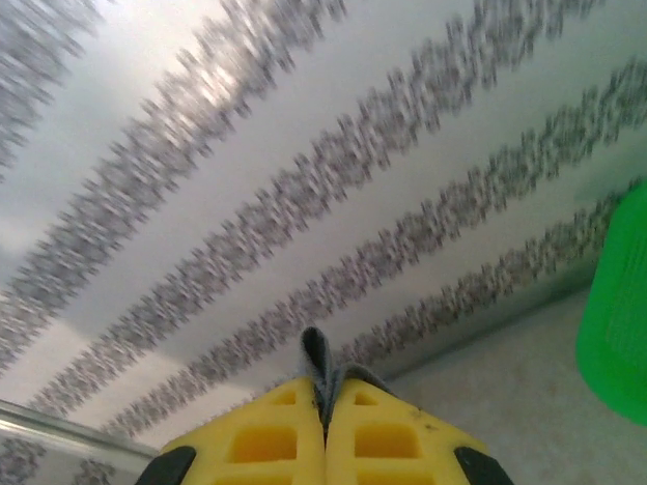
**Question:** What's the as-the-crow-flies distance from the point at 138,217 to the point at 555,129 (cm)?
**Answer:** Around 44 centimeters, point to point.

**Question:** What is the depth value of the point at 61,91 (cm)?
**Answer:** Maybe 36 centimeters.

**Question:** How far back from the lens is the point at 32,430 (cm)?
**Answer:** Somewhere near 72 centimeters.

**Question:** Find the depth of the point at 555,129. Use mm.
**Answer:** Around 393 millimeters.

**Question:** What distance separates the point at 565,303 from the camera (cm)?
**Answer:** The camera is 52 centimeters from the point at 565,303.

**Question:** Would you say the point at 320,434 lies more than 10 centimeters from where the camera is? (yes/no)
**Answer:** no

